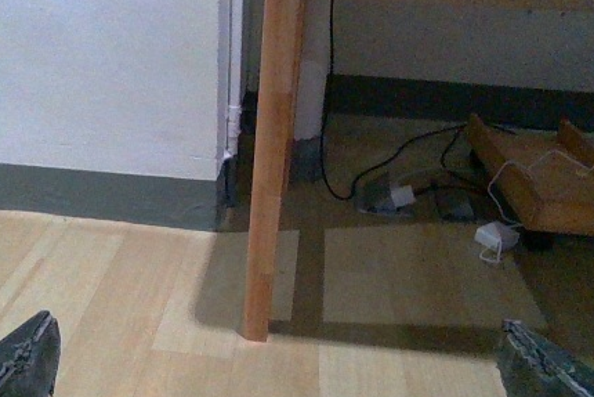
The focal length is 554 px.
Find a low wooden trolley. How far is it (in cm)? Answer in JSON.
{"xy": [574, 192], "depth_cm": 102.9}
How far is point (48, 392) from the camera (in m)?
0.10
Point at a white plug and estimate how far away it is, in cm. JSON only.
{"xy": [497, 235], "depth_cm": 103.1}
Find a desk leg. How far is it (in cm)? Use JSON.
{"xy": [269, 158], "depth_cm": 67.5}
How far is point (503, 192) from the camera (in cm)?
112.5
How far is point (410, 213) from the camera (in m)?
1.16
